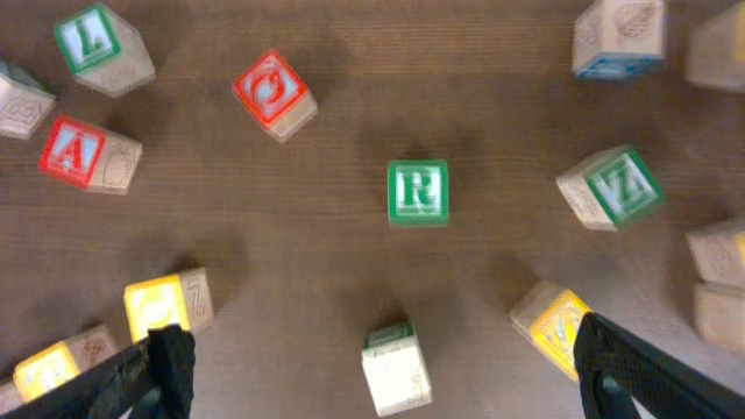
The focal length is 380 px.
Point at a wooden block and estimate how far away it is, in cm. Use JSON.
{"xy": [101, 45], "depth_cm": 20.4}
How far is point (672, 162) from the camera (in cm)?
22.1
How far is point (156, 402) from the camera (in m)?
0.083
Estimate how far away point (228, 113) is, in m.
0.231
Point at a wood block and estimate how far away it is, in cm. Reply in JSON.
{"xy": [609, 187], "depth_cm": 19.1}
